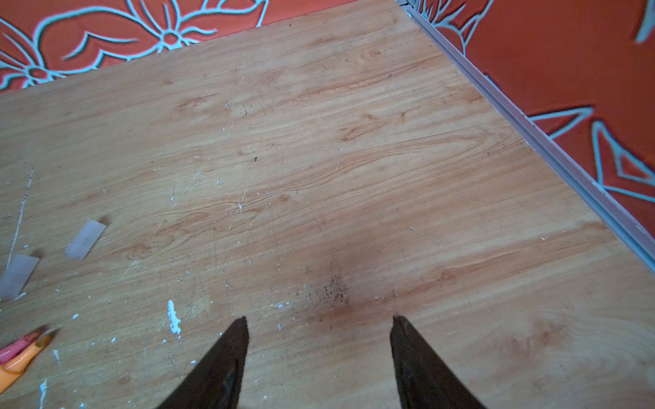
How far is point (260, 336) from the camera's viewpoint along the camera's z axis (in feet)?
0.594

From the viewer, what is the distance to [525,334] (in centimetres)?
16.6

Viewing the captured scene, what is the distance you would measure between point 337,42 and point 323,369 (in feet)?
1.314

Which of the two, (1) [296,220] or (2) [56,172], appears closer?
(1) [296,220]

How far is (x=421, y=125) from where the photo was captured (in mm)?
267

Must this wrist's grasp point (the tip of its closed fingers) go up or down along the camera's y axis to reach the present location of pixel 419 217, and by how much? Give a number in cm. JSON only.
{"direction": "up", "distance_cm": 3.3}

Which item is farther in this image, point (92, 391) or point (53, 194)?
point (53, 194)

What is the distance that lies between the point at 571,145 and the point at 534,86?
8.4cm

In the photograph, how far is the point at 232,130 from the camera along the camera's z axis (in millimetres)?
293

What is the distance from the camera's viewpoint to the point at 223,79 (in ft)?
1.130

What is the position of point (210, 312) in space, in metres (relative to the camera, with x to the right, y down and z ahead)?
(-0.091, 0.091, 0.193)

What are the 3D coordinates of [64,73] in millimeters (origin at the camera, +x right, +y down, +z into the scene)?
(-460, -210, 413)

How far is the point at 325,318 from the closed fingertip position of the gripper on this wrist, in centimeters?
9.7

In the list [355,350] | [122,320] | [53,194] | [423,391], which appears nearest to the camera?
[423,391]

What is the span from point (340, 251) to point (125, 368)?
0.627ft

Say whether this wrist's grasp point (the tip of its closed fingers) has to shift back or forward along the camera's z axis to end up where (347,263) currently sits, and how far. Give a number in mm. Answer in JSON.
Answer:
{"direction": "forward", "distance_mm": 107}

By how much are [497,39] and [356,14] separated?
22.2 cm

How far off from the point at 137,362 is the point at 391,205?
246 millimetres

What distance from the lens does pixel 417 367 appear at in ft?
0.231

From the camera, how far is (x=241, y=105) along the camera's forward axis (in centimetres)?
31.3

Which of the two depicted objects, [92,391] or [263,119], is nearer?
[92,391]

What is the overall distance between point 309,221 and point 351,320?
3.51 inches

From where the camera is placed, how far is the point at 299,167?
0.255 meters

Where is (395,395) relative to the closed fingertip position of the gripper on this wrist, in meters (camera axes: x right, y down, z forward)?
(0.053, 0.076, 0.062)

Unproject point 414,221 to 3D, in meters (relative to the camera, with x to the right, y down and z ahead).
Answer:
(0.088, 0.021, 0.214)

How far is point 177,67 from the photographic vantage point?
1.211ft

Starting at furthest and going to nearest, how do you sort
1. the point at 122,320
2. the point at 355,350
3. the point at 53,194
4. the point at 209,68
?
the point at 209,68 → the point at 53,194 → the point at 122,320 → the point at 355,350
